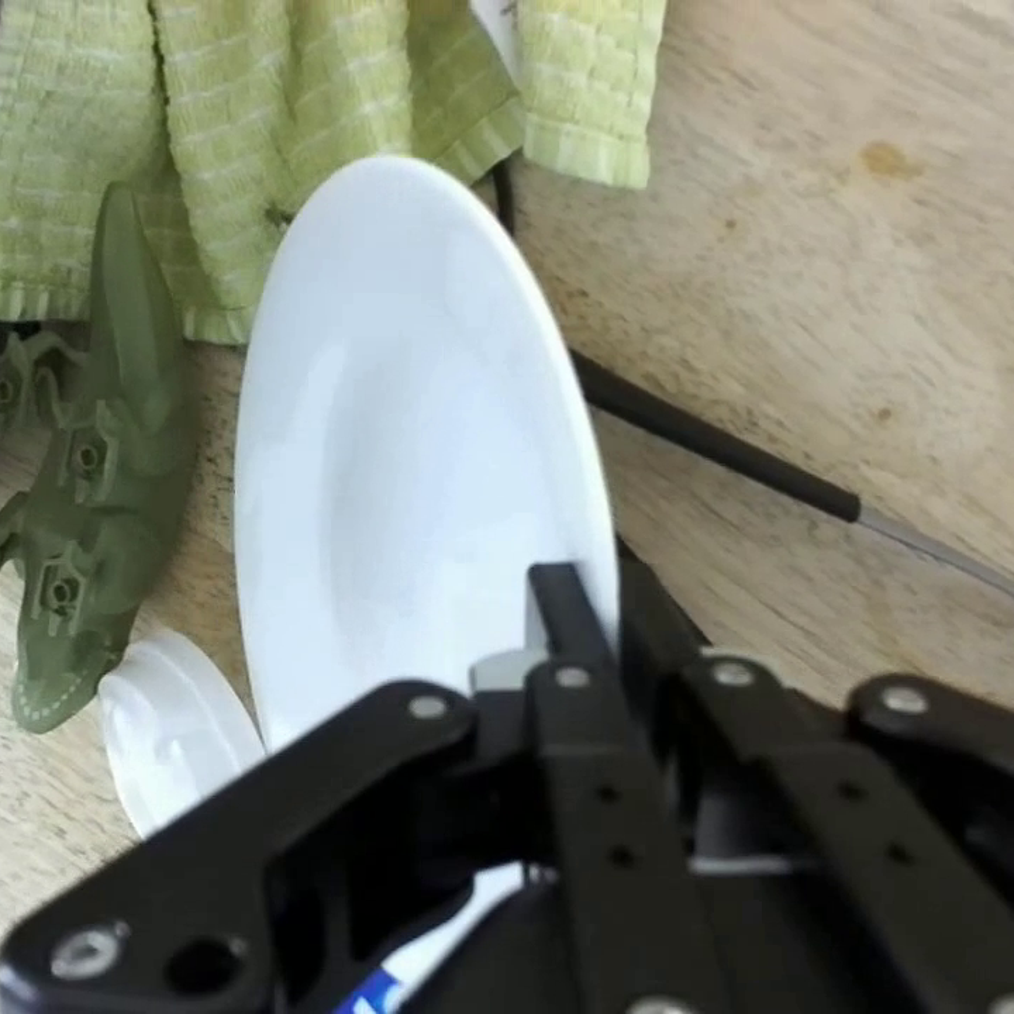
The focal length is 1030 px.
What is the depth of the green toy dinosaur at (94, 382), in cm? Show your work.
Real span ≈ 16.9 cm
Edges: (34, 732), (128, 191)
Span in pixels = √((128 − 34)² + (732 − 191)²) = 549 px
Depth = focal length × real span ÷ span in pixels = 1030 × 16.9 ÷ 549 = 31.7 cm
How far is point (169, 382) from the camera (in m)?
0.302
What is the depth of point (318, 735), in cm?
11.6
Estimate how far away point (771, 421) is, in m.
0.285
